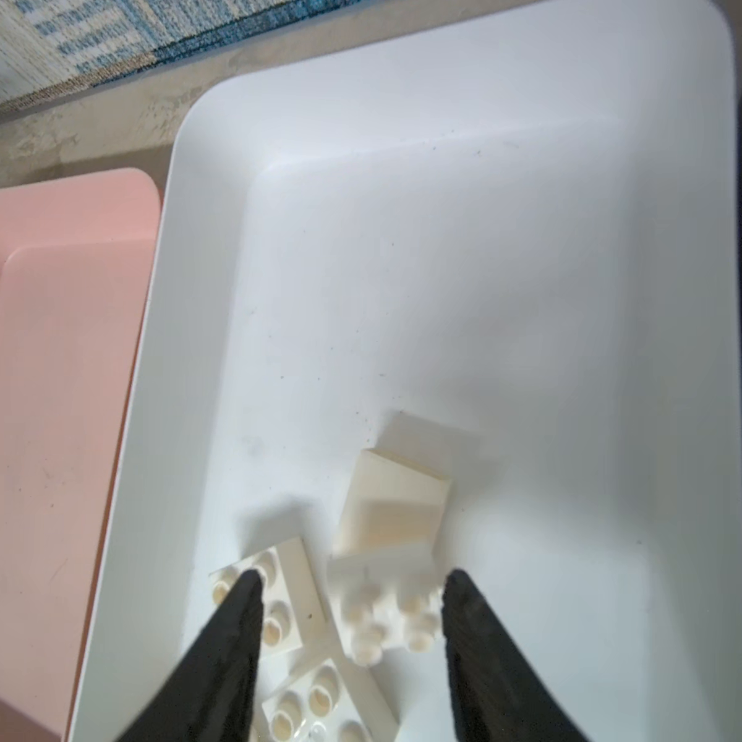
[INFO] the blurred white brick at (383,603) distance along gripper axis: 28 millimeters
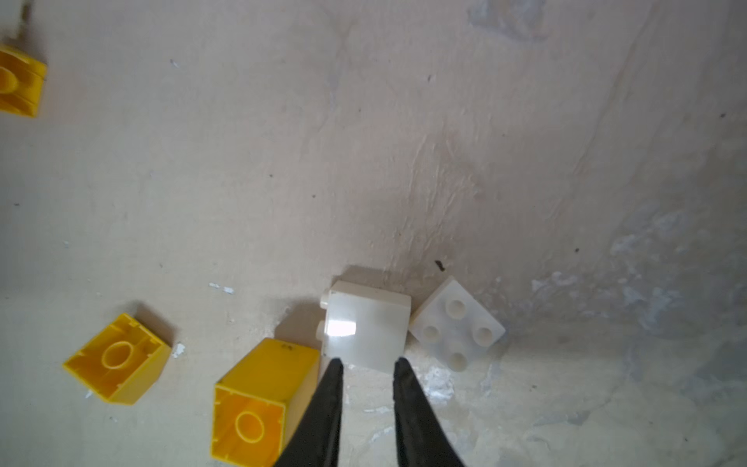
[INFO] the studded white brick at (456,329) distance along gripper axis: 25 millimeters
